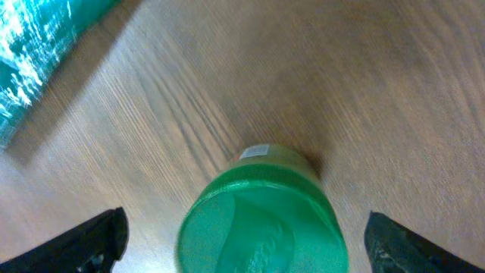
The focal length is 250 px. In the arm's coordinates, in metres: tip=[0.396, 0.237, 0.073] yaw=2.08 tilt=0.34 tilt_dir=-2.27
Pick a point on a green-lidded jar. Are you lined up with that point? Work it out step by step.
Green-lidded jar: pixel (260, 227)
Spot straight below the gripper: (243, 214)
Offset right in the image ≈ 0.007 m
Offset up in the image ≈ -0.005 m
Image right, in the arm's axes = (cos(yaw), sin(yaw)) = (cos(2.08), sin(2.08)) = (-0.487, 0.873)
Image up, in the arm's axes = (-sin(yaw), cos(yaw)) = (-0.873, -0.487)
Move = offset right · image right + offset up · image up = 0.007 · (-0.487, 0.873) + (-0.005) · (-0.873, -0.487) = (0.001, 0.009) m
Goal = tip + move = (0.396, 0.237) + (0.001, 0.009) = (0.397, 0.246) m
Length of the move = √(0.001² + 0.009²) = 0.009 m
Lined up (within 0.02 m)? 0.009 < 0.02, so yes
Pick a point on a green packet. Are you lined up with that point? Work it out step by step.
Green packet: pixel (42, 23)
Spot straight below the gripper: (243, 214)
Offset right in the image ≈ -0.145 m
Offset up in the image ≈ 0.102 m
Image right, in the arm's axes = (cos(yaw), sin(yaw)) = (cos(2.08), sin(2.08)) = (-0.487, 0.873)
Image up, in the arm's axes = (-sin(yaw), cos(yaw)) = (-0.873, -0.487)
Move = offset right · image right + offset up · image up = -0.145 · (-0.487, 0.873) + 0.102 · (-0.873, -0.487) = (-0.018, -0.176) m
Goal = tip + move = (0.396, 0.237) + (-0.018, -0.176) = (0.378, 0.061) m
Length of the move = √((-0.018)² + (-0.176)²) = 0.177 m
Lined up (within 0.02 m)? 0.177 ≥ 0.02, so no
